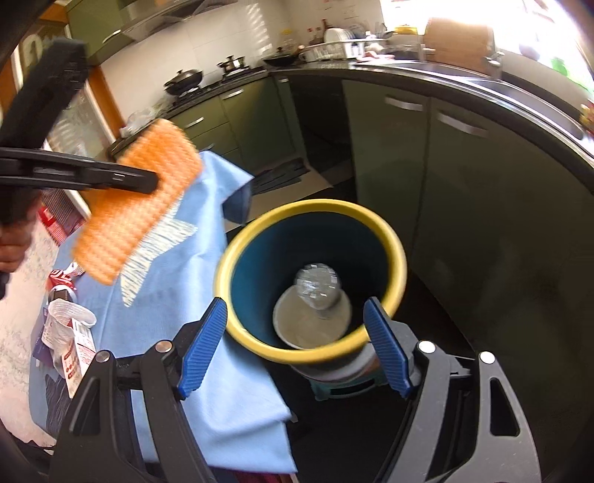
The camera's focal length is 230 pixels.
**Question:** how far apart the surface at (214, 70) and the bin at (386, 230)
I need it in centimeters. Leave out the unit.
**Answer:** 201.5

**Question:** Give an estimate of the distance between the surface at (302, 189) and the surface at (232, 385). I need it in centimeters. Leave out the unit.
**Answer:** 142.6

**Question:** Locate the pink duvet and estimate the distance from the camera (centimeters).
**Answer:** no pink duvet visible

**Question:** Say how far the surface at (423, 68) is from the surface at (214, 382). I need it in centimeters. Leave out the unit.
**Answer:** 105.7

